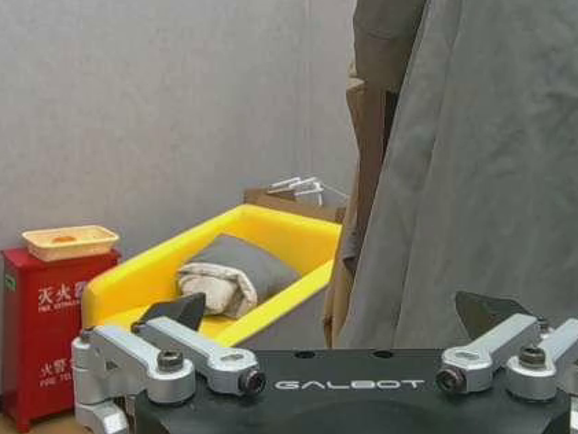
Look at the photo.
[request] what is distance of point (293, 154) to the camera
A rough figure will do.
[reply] 2.73 m
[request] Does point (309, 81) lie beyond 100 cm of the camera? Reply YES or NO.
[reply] YES
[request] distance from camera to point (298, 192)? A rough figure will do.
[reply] 2.54 m
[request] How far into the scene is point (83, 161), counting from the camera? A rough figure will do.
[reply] 2.06 m
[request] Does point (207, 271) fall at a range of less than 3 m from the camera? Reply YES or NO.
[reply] YES
